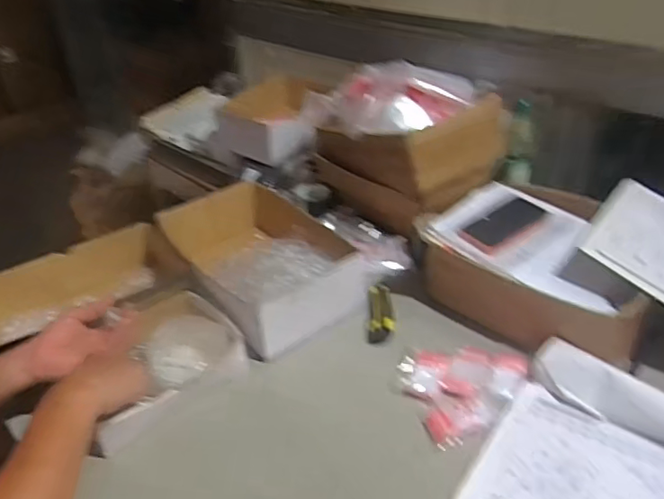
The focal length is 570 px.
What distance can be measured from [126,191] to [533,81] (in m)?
1.727

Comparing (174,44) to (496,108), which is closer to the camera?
(496,108)

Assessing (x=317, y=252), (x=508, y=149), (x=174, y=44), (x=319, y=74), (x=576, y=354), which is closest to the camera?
(x=576, y=354)

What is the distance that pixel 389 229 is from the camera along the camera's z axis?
1135mm

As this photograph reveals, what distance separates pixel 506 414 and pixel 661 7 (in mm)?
685

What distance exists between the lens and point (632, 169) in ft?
4.565

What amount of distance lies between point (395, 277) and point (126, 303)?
0.460 meters

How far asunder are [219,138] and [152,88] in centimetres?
139.3

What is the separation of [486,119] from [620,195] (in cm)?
25.7

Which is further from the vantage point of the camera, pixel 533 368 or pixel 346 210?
pixel 346 210

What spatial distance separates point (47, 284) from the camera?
1001 mm

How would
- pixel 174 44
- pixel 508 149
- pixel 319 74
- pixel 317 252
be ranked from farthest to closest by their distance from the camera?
pixel 174 44
pixel 319 74
pixel 508 149
pixel 317 252

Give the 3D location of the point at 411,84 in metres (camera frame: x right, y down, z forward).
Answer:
(0.151, -0.313, 1.086)

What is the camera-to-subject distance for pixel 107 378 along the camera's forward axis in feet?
2.196

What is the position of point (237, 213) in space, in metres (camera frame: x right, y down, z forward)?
(-0.177, -0.068, 1.077)

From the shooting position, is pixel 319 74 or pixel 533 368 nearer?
pixel 533 368

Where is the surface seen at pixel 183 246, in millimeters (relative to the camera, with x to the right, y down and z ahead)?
(-272, -6, 1053)

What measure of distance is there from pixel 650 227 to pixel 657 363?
0.659 feet

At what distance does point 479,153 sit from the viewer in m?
1.047

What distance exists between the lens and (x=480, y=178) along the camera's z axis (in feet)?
3.563

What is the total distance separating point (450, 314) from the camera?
0.956 m

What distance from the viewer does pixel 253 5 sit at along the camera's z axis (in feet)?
5.088

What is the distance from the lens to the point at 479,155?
1050 mm
